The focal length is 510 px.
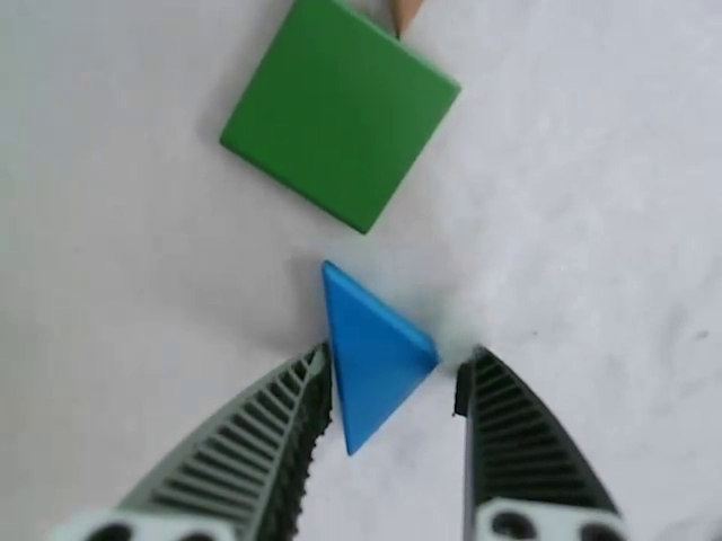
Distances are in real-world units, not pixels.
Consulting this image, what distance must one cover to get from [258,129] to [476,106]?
0.149ft

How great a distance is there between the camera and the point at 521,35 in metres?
0.104

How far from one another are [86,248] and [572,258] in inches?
4.30

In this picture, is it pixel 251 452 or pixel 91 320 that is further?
pixel 91 320

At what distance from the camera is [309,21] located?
9.4 cm

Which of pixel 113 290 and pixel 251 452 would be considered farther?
pixel 113 290

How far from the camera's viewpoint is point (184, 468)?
85mm

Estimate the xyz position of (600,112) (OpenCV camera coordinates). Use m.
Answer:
(0.051, -0.033, 0.108)

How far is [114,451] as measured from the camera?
0.128m

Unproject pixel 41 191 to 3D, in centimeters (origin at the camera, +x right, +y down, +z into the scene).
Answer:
(-6.9, -1.7, 11.0)

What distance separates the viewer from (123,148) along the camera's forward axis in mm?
108

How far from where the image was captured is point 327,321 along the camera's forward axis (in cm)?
11.3

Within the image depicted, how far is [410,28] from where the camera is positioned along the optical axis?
0.337ft

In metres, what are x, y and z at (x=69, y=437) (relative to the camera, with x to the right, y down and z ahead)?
(-0.072, 0.041, 0.127)

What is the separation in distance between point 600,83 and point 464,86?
1.12 inches

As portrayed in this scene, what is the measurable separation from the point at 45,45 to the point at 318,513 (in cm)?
12.5

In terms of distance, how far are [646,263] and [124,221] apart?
11.8 centimetres

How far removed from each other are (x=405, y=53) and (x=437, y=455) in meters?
0.095

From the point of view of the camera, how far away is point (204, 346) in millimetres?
121

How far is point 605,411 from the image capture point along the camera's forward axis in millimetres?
128

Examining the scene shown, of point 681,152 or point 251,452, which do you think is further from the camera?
point 681,152
